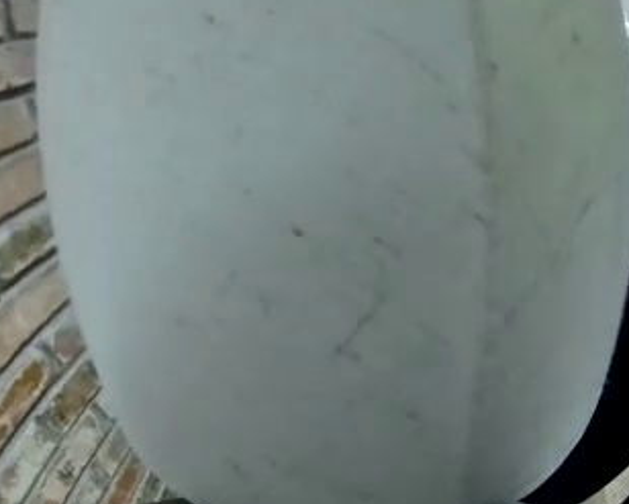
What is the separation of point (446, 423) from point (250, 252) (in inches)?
1.55

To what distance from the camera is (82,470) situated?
0.956ft

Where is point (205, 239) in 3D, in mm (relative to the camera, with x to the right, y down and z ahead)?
(-15, -2, 42)

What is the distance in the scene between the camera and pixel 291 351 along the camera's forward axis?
0.04 metres

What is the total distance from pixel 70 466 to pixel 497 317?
48.4cm

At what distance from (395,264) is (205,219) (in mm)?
25

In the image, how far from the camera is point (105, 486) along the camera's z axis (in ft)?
1.04

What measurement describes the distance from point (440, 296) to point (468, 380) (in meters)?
0.01

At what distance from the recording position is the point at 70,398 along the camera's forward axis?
0.31 metres

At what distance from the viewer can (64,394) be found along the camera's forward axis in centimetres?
29.9

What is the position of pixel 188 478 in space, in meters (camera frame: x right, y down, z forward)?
(-0.028, 0.047, 0.052)

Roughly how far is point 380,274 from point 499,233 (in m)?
0.02

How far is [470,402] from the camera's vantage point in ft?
0.13

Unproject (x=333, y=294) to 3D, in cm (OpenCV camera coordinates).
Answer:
(0.2, 0.5, 4.0)

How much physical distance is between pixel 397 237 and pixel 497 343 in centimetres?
2.2

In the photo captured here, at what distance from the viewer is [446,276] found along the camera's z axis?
0.04 m

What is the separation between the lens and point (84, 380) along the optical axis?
13.03 inches

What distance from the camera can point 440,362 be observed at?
0.04m
